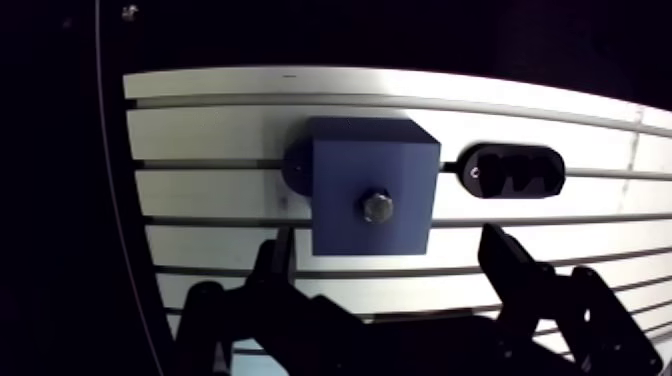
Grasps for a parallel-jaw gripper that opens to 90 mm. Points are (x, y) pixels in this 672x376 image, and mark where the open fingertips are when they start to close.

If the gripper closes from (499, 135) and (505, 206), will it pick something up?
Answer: Yes

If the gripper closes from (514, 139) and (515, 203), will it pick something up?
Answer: Yes

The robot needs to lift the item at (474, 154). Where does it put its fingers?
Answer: [[515, 141], [516, 201]]

